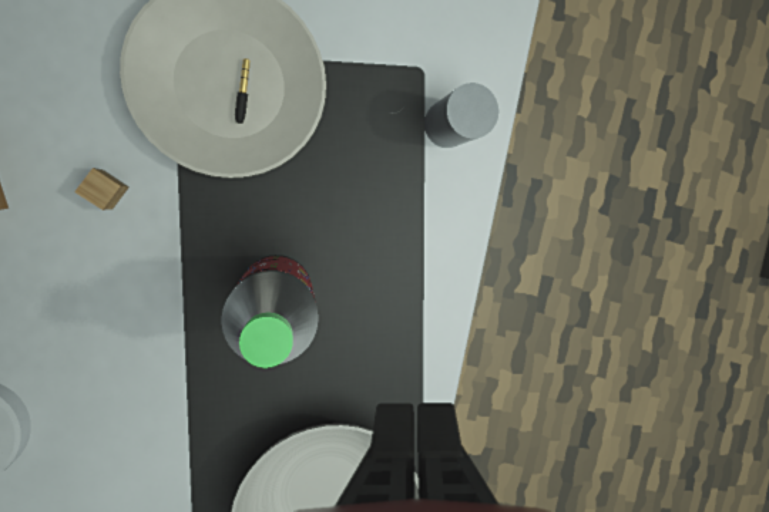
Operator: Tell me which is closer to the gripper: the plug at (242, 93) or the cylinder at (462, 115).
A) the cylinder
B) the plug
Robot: A
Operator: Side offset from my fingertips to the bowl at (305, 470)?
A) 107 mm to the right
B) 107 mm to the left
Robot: B
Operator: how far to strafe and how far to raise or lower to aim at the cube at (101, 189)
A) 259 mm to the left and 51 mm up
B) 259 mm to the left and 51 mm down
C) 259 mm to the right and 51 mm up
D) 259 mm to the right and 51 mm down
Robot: A
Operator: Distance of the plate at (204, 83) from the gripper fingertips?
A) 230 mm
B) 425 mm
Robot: B
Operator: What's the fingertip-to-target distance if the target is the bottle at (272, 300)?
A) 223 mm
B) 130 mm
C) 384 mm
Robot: A
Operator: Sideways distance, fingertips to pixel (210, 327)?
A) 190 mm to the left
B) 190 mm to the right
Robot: A
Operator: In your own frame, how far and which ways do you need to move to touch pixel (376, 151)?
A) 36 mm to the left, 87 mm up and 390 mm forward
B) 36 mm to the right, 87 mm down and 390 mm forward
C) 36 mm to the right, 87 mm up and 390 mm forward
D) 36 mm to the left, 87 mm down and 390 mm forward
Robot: A
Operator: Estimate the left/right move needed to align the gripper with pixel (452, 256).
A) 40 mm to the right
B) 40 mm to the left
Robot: A
